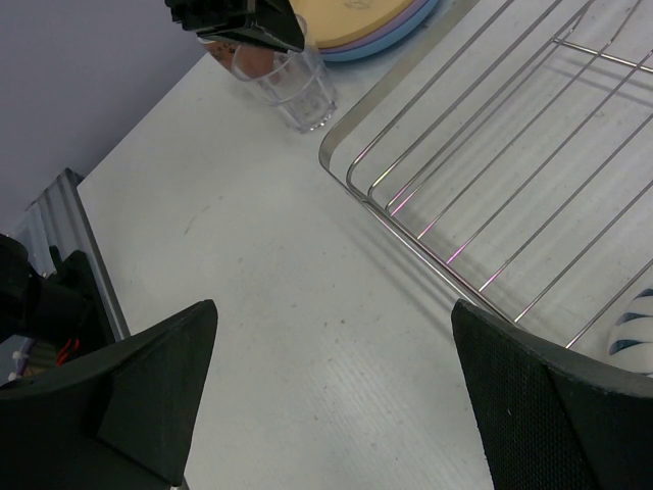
- Depth of the point at (606,381) from the viewer? Measure in centimeters. No need to be exact. Leave out the unit.
= 7
- The point at (173,387) from the point at (606,381), distance? Measure in centimeters. No need to be exact. Leave out the unit.
= 10
- what depth is the point at (173,387) at
Measure in centimeters. No need to be exact. Leave out the unit.
= 11
- Need depth of the point at (514,344) from the camera. Measure in centimeters. No need to be exact. Leave out the unit.
= 10
- Estimate the distance that separates the point at (514,344) and the point at (83,107). Measure in centimeters. No need to be exact. Leave out the unit.
= 69
- Tell me the distance from the viewpoint to the point at (247,110). Measure in centimeters. No need to be exact. Leave out the unit.
= 50
